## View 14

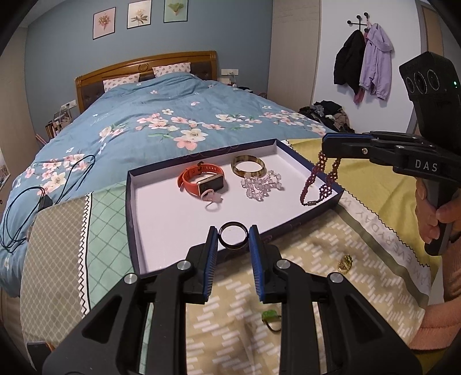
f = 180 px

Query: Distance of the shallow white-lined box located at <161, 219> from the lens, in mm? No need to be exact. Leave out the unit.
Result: 224
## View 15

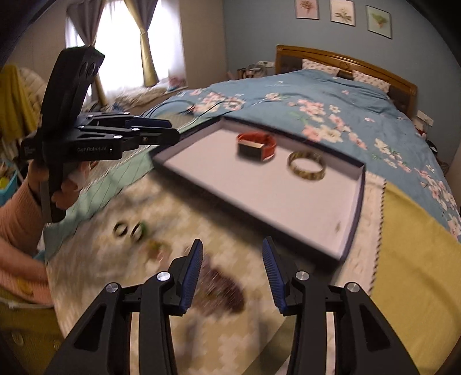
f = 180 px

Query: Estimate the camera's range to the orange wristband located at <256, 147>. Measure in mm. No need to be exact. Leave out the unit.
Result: 259
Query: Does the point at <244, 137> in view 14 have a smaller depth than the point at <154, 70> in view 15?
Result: Yep
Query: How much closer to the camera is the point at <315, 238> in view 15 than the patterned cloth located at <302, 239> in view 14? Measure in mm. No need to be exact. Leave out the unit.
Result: 34
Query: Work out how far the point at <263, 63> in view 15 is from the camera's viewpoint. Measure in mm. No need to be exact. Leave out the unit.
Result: 1942
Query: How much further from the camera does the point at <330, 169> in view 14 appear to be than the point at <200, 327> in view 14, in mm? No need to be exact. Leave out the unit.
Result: 214
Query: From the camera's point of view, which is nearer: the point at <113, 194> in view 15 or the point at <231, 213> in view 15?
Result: point at <231, 213> in view 15
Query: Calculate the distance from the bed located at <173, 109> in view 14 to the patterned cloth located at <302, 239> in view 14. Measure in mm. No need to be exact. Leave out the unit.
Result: 897
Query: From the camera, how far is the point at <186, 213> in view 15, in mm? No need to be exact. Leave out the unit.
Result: 208
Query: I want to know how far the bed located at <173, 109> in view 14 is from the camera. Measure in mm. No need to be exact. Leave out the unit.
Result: 850
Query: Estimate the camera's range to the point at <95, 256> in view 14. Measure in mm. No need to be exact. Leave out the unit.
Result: 164
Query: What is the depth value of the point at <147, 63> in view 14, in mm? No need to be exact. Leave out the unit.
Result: 1520
